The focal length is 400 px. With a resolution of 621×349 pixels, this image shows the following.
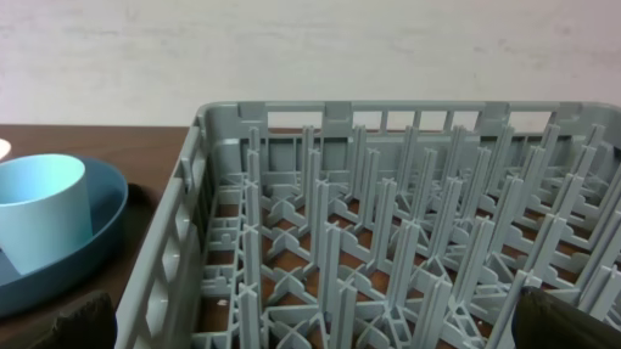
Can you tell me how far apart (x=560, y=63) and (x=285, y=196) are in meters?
0.463

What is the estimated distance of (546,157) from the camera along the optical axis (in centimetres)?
42.7

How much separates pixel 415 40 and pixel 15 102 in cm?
59.0

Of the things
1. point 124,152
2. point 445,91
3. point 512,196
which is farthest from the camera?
point 445,91

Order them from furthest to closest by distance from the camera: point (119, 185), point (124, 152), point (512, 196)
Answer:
1. point (124, 152)
2. point (119, 185)
3. point (512, 196)

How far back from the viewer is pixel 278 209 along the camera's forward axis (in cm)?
40.0

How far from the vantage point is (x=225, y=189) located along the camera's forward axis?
429 mm

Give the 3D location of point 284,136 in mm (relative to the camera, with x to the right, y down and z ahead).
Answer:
(-27, -39, 415)

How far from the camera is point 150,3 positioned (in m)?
0.522

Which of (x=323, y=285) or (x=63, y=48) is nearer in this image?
(x=323, y=285)

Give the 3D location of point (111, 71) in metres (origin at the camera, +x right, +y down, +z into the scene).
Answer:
(-0.284, -0.147, 0.563)

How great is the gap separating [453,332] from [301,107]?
0.262m

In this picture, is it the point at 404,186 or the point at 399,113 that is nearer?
the point at 404,186

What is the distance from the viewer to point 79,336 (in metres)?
0.079

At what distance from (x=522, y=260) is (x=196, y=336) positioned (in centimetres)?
28.3

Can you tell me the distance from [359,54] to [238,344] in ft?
1.405

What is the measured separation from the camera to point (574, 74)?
585 mm

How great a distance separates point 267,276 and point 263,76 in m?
0.341

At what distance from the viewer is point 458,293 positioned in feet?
0.974

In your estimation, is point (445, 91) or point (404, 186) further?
point (445, 91)

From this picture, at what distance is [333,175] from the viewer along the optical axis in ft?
1.435

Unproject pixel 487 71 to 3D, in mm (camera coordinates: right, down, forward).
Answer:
(261, -152, 579)

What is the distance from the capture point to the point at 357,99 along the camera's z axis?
0.594 metres
